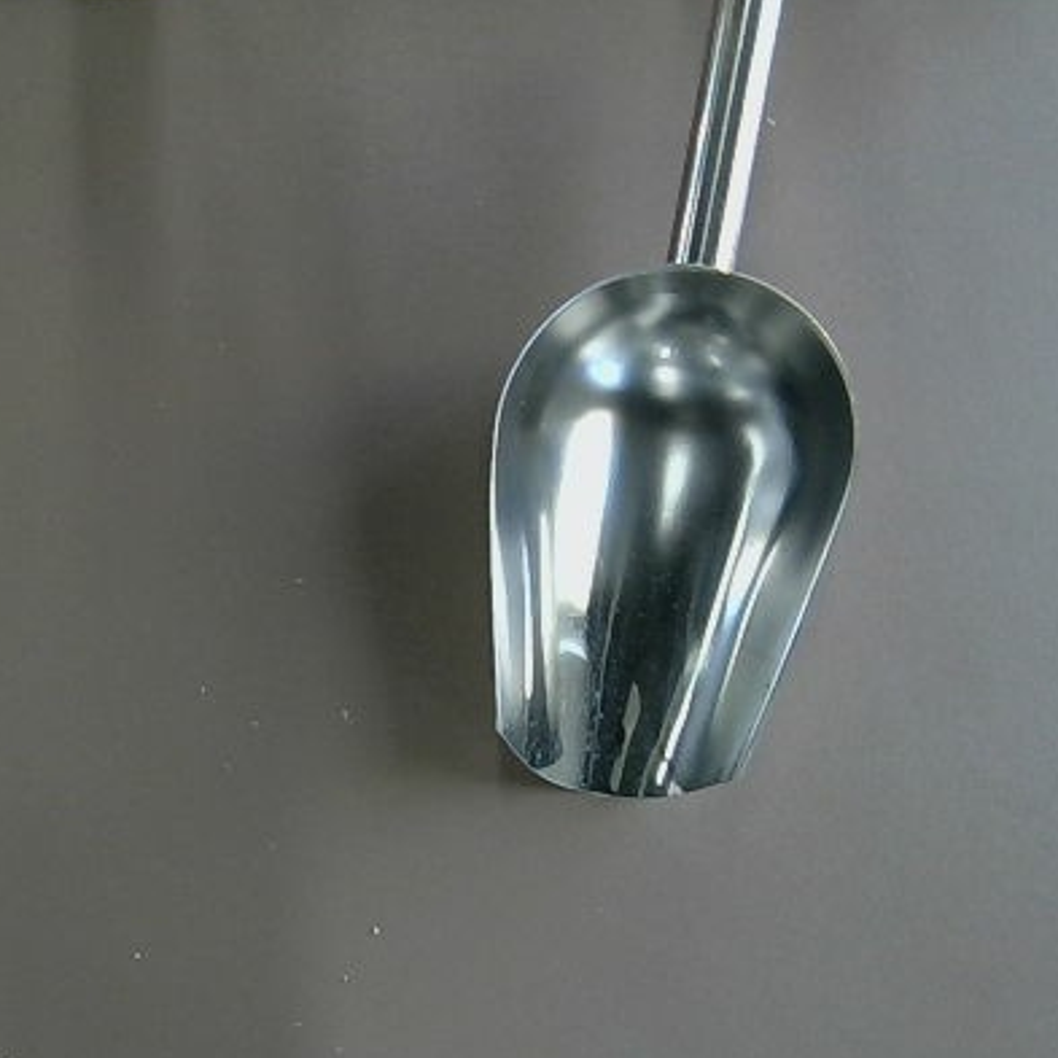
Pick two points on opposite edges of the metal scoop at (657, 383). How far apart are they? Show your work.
Physical span ≈ 8.8 cm
Endpoints: (507, 383), (846, 383)
Span in the image = 846 − 507 = 339 px
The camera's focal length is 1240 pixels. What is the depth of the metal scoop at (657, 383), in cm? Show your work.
Distance = focal length × physical span ÷ span in the image = 1240 × 8.8 ÷ 339 = 32.2 cm
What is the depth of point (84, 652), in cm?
37.2
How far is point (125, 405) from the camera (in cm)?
38.0
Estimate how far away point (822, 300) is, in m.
0.374
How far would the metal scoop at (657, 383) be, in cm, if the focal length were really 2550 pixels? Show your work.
Distance = focal length × physical span ÷ span in the image = 2550 × 8.8 ÷ 339 = 66.2 cm
